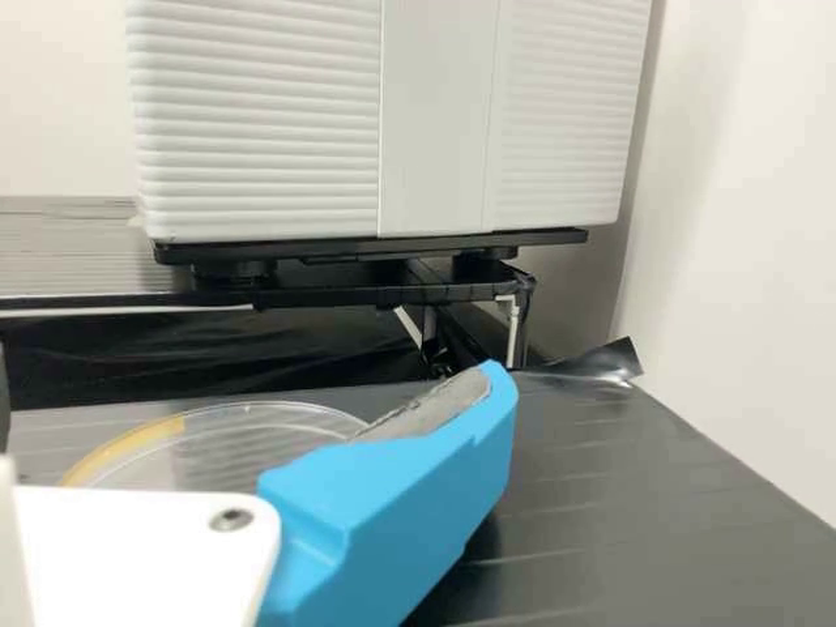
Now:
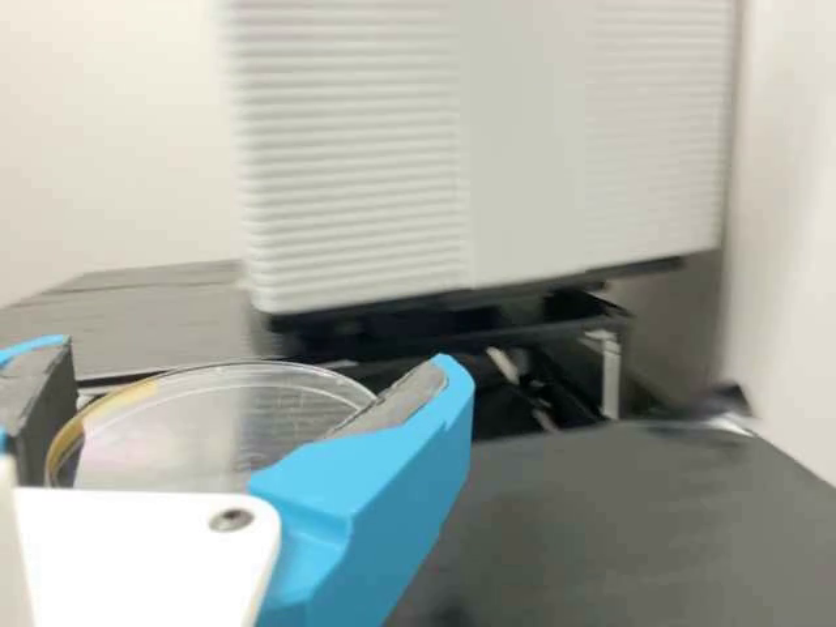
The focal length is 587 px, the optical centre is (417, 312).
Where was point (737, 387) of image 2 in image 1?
[630, 344]
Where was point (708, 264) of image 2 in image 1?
[609, 238]
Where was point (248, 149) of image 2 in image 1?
[148, 55]
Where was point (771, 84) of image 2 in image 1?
[685, 65]
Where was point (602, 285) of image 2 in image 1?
[514, 253]
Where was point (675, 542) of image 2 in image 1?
[564, 482]
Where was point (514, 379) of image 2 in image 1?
[417, 340]
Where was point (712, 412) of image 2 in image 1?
[605, 367]
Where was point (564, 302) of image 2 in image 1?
[475, 265]
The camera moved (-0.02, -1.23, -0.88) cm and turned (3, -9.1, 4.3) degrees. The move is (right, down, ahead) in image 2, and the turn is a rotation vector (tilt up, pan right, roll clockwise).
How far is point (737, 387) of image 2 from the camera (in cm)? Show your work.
Match in image 1: (630, 344)
Lens distortion: small
Corrected for the turn = (630, 344) rotated by (-3, 9.1, -4.3) degrees = (747, 358)
Parallax in y = 358 - 387 = -29 px
Pixels from centre = 358 - 312 = 46 px
Depth = (focal length * move down - pixels from centre * move ahead) / parallax = (587 * (-1.23) - 46 * (-0.88)) / (-29) = (-722.01 - (-40.48)) / (-29) = -681.53 / (-29) = 23.5 cm
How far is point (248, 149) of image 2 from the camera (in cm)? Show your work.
Match in image 1: (148, 55)
Lens distortion: small
Corrected for the turn = (148, 55) rotated by (-3, 9.1, -4.3) degrees = (242, 120)
Parallax in y = 120 - 149 = -29 px
Pixels from centre = 120 - 312 = -192 px
Depth = (focal length * move down - pixels from centre * move ahead) / parallax = (587 * (-1.23) - (-192) * (-0.88)) / (-29) = (-722.01 - 168.96) / (-29) = -890.97 / (-29) = 30.7 cm
